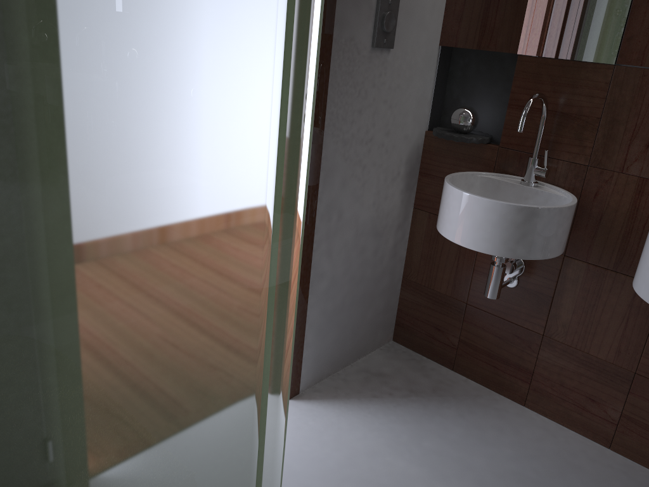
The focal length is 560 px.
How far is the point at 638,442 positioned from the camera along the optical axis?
1.92 metres

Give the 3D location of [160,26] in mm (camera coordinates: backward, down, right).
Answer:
(-456, -176, -133)

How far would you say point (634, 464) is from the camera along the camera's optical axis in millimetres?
1929

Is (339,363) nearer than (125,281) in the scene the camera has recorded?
No

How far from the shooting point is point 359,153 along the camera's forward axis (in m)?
1.94

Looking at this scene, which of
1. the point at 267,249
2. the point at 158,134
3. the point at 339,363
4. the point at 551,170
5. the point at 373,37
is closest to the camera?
the point at 158,134

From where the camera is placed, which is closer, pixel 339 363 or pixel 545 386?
pixel 545 386

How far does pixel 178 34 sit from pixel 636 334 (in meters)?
1.86

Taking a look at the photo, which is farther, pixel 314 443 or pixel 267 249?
pixel 314 443

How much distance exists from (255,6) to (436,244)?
1.86 metres

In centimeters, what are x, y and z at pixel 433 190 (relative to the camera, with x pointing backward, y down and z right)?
(-225, -21, 44)

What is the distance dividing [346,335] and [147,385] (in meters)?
1.72

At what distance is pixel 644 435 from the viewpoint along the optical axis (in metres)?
1.90

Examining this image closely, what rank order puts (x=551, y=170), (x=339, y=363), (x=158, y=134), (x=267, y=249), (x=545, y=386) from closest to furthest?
(x=158, y=134) < (x=267, y=249) < (x=551, y=170) < (x=545, y=386) < (x=339, y=363)

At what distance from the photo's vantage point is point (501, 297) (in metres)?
2.14

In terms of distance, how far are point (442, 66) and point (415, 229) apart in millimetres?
656

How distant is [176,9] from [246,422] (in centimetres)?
48

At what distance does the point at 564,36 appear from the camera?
1805 mm

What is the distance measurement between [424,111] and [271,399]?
167 centimetres

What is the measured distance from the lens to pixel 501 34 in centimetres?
194

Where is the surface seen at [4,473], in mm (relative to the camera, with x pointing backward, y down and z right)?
(-474, 194, -270)

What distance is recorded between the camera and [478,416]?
2097mm

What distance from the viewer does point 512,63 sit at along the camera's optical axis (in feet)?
6.73
